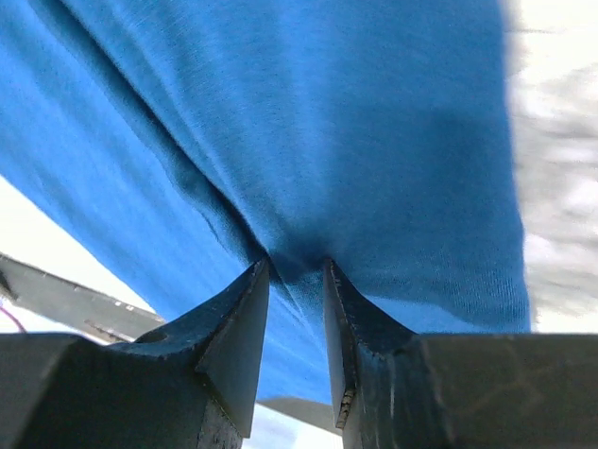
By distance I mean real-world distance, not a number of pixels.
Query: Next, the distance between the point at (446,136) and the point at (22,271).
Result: 36.8 centimeters.
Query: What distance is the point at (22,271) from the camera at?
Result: 32.5 centimeters.
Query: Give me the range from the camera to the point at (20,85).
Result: 14.1 centimeters.
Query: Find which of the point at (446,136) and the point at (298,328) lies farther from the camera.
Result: The point at (298,328).
